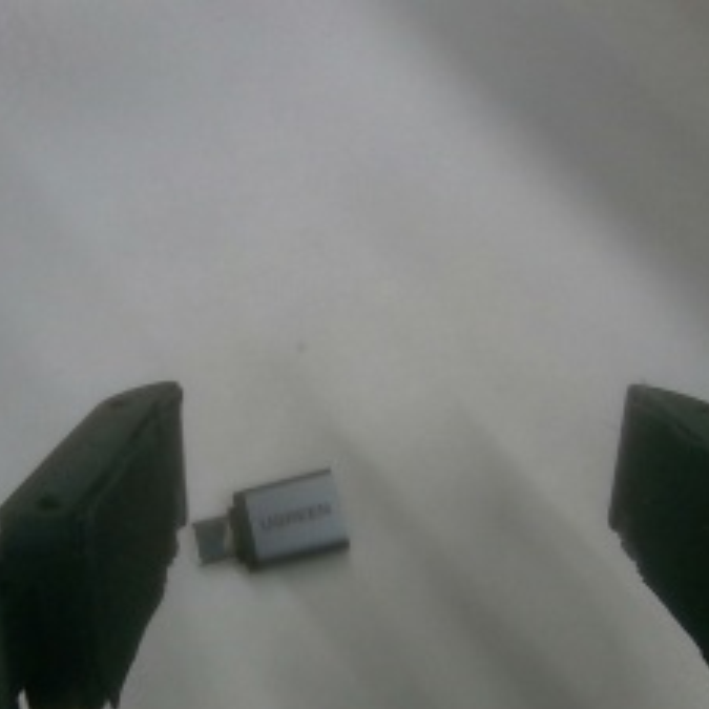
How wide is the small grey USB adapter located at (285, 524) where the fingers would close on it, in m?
0.013 m

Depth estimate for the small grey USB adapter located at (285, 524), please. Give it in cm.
11.9 cm

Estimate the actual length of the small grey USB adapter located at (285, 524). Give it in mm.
26 mm

